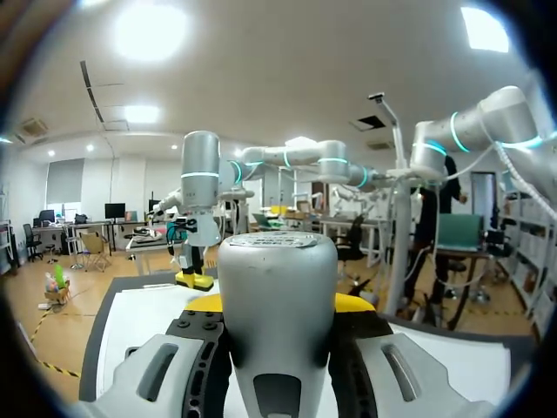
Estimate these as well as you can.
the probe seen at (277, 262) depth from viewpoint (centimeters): 6.0
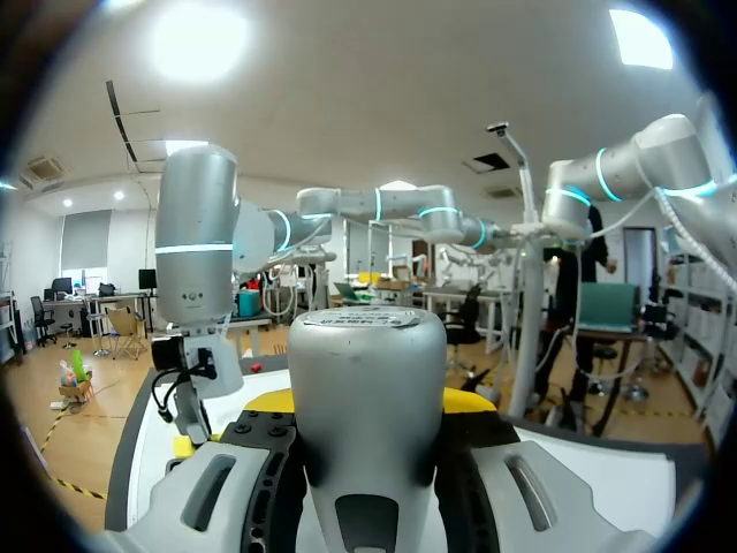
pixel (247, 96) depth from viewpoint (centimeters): 150.3
